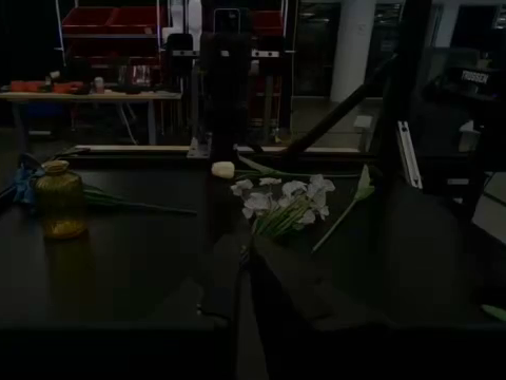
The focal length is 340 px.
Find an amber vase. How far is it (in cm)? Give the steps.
Pixel: (60, 196)
Edges: (56, 160), (64, 238)
Apparent size = sqrt((64 - 56)^2 + (238 - 160)^2) = 78 px
Physical size ≈ 10.4 cm
Distance from the camera = focal length * physical size / apparent size = 340 * 10.4 / 78 = 45.3 cm
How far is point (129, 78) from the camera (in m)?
3.23
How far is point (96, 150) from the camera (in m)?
0.83
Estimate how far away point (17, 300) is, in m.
0.34
